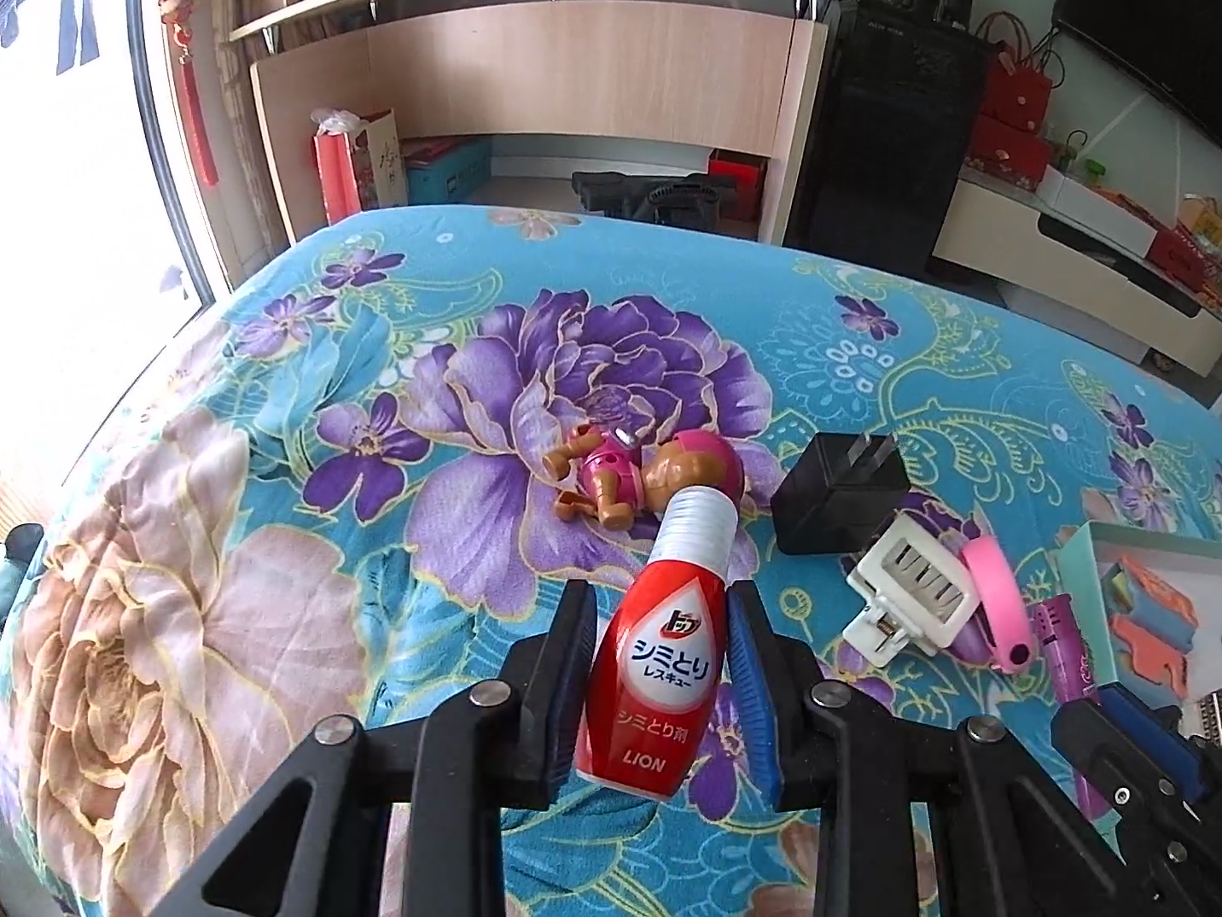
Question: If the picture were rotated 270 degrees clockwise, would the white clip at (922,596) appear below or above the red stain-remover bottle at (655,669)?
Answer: Above.

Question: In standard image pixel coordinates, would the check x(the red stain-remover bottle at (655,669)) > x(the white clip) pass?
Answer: No.

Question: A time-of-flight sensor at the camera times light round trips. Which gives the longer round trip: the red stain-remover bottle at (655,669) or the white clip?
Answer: The white clip.

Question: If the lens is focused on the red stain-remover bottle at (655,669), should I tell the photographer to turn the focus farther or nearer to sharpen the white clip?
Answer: Farther.

